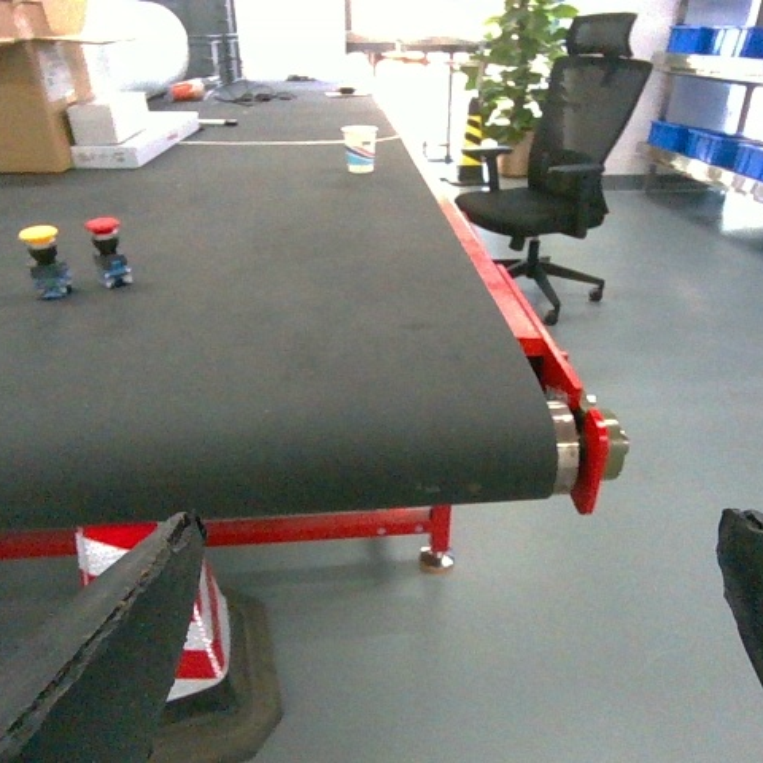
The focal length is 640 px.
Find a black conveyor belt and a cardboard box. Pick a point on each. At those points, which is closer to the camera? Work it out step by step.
Black conveyor belt: at (305, 353), depth ≈ 63.6 cm
Cardboard box: at (108, 120), depth ≈ 132.0 cm
Comparison: 63.6 < 132.0
Closer to the camera: black conveyor belt
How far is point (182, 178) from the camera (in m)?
1.286
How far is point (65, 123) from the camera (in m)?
1.316
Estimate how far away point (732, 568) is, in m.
0.098
